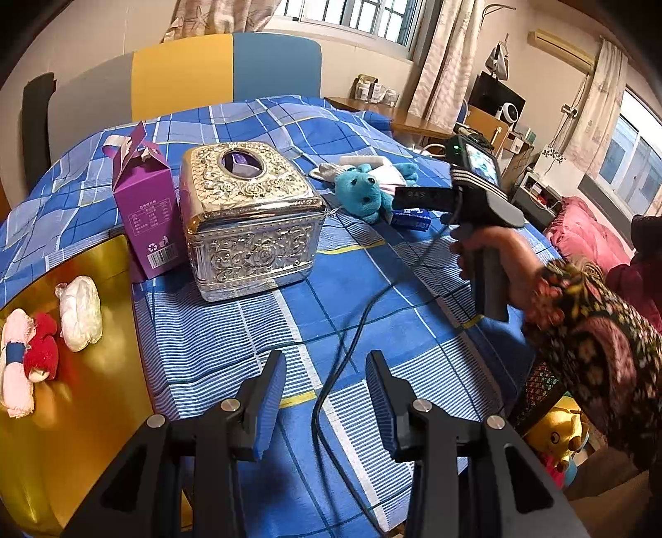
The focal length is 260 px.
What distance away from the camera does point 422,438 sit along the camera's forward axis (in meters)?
0.064

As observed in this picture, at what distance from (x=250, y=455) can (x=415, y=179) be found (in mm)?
442

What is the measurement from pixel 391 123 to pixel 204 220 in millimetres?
995

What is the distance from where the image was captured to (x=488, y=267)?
8.93 inches

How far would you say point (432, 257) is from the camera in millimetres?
344

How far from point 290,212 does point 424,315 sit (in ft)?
0.591

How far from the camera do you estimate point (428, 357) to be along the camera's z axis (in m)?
0.233

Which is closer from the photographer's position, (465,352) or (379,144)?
(465,352)

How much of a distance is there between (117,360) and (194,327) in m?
0.090

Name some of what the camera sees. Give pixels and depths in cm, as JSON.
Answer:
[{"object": "ornate silver embossed tissue box", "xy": [251, 215], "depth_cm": 17.8}, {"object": "purple paper carton", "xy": [148, 211], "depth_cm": 18.6}, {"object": "blue checked tablecloth", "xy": [290, 120], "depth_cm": 56.4}]

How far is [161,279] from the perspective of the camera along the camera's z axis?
0.790 ft

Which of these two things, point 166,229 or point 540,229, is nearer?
point 166,229

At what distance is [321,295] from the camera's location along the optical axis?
0.263 m

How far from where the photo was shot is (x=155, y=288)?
0.232 m

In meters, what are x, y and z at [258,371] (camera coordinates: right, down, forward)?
(-0.054, 0.066, 0.194)

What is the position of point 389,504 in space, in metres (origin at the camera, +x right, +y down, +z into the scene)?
(0.051, 0.170, 0.143)

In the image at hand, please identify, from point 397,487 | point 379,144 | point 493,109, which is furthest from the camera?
point 493,109

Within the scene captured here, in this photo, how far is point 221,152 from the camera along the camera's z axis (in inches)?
8.93
